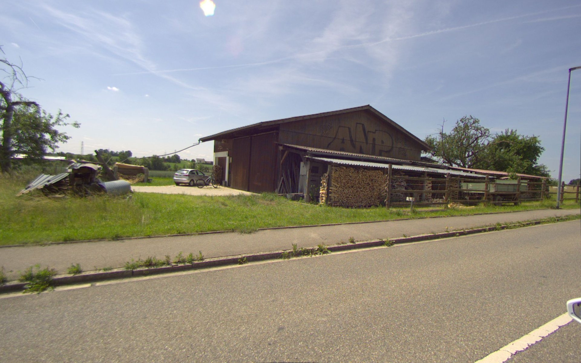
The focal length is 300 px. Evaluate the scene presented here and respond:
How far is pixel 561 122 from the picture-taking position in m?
18.0

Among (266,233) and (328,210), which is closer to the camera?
(266,233)

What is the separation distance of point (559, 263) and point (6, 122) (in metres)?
20.7

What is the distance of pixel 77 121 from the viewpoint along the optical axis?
16.4 meters

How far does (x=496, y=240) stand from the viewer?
26.2 feet

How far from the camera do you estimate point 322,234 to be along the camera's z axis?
7.12 m

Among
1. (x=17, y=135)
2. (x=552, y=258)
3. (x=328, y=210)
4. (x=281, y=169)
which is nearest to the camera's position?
(x=552, y=258)

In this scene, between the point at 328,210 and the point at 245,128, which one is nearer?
the point at 328,210

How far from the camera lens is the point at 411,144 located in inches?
1062

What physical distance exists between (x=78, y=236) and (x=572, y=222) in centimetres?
1667

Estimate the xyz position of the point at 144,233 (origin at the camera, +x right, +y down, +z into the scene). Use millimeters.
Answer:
(-3080, 982, 6185)

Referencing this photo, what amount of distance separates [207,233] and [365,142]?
19336 mm

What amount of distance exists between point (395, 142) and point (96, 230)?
941 inches

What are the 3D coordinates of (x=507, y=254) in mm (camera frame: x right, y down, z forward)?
(4596, 1448, 6374)

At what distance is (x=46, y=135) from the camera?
15.0m

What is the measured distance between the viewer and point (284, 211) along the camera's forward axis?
9941 mm

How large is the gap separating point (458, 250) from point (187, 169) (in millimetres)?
23320

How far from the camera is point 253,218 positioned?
26.9ft

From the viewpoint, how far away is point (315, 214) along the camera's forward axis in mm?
9732

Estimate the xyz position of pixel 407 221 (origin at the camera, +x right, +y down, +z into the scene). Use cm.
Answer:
(368, 118, 956)

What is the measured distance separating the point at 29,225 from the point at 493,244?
34.7ft

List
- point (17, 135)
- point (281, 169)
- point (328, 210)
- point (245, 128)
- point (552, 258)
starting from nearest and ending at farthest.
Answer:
point (552, 258), point (328, 210), point (17, 135), point (281, 169), point (245, 128)

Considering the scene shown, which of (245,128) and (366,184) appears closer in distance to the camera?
(366,184)
